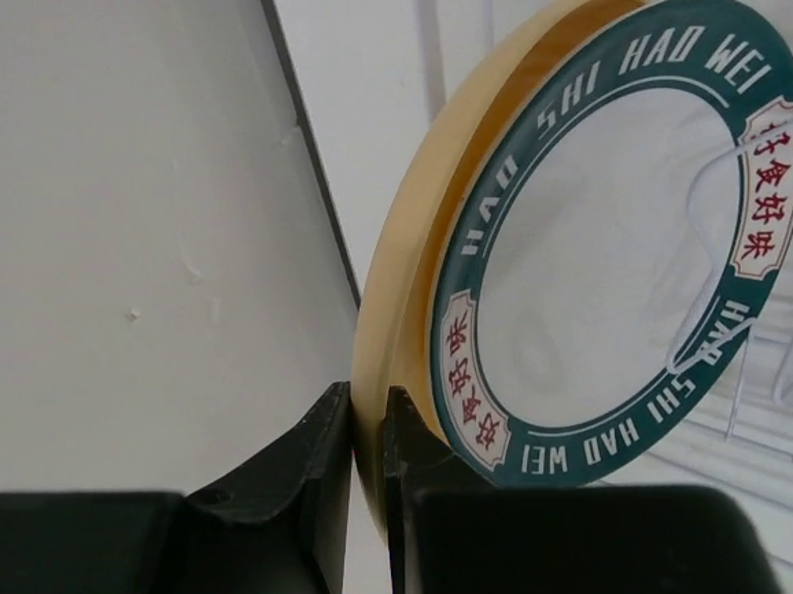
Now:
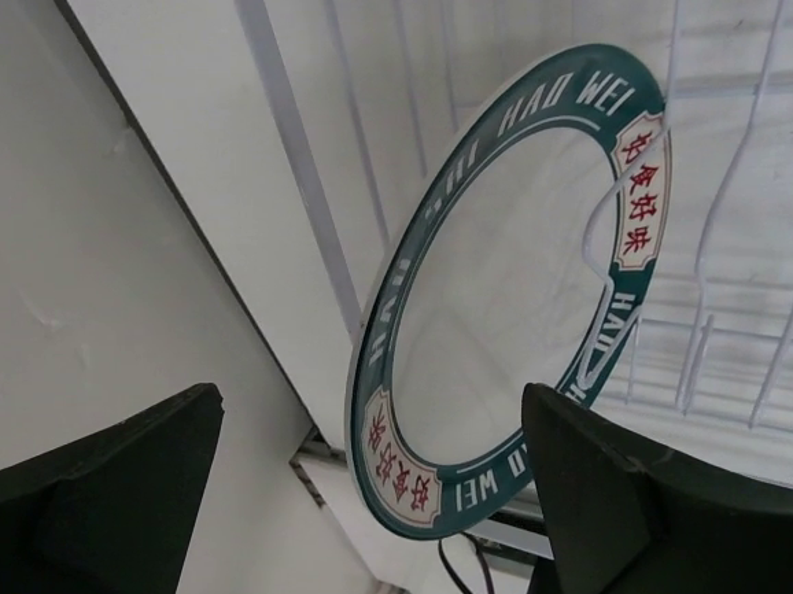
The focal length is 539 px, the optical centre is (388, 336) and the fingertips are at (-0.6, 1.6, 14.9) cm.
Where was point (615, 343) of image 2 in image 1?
[719, 356]
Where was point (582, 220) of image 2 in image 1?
[699, 206]
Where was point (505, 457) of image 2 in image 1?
[581, 440]
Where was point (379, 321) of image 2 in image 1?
[477, 210]
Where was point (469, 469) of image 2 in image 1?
[541, 436]
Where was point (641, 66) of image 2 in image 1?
[780, 41]
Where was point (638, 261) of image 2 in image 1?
[757, 269]
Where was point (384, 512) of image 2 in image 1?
[450, 423]
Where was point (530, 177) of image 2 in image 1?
[647, 140]
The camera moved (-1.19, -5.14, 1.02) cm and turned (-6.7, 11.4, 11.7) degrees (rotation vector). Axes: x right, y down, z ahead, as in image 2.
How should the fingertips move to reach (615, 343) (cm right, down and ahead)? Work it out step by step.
In image 1: (719, 356)
Lens distortion: small
Corrected for the turn = (719, 356) rotated by (6.7, -11.4, -11.7) degrees = (580, 242)
Disparity in y = 242 - 343 = -101 px
Pixels from centre = 242 - 336 = -94 px
Depth = (focal length × move down - pixels from centre × move ahead) / disparity = (539 × (-5.14) - (-94) × 1.02) / (-101) = (-2770.46 - (-95.88)) / (-101) = -2674.58 / (-101) = 26.5 cm
Right of the camera = (x - centre x) × depth / focal length = (615 - 388) × 26.5 / 539 = 11.2 cm
Down from the camera = (y - centre y) × depth / focal length = (343 - 336) × 26.5 / 539 = 0.3 cm
From the fingertips = (right, down, depth) - fingertips = (11.2, 0.3, 26.5) - (-0.6, 1.6, 14.9) = (11.8, -1.3, 11.6) cm
Is that point where the fingertips would close? no
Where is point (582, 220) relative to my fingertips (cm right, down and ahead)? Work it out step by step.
In image 1: (699, 206)
Lens distortion: small
Corrected for the turn = (699, 206) rotated by (6.7, -11.4, -11.7) degrees = (543, 103)
Disparity in y = 103 - 220 = -117 px
Pixels from centre = 103 - 336 = -233 px
Depth = (focal length × move down - pixels from centre × move ahead) / disparity = (539 × (-5.14) - (-233) × 1.02) / (-117) = (-2770.46 - (-237.66)) / (-117) = -2532.8 / (-117) = 21.6 cm
Right of the camera = (x - centre x) × depth / focal length = (582 - 388) × 21.6 / 539 = 7.8 cm
Down from the camera = (y - centre y) × depth / focal length = (220 - 336) × 21.6 / 539 = -4.6 cm
From the fingertips = (right, down, depth) - fingertips = (7.8, -4.6, 21.6) - (-0.6, 1.6, 14.9) = (8.4, -6.2, 6.7) cm
Is that point where the fingertips would close? no
